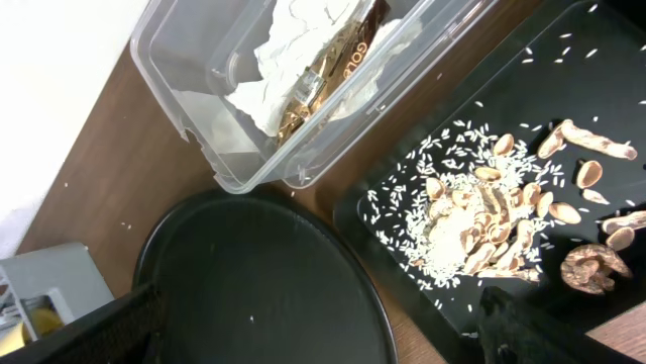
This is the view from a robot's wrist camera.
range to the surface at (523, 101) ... 10.2 inches.
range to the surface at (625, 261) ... 9.4 inches.
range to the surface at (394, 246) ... 12.1 inches.
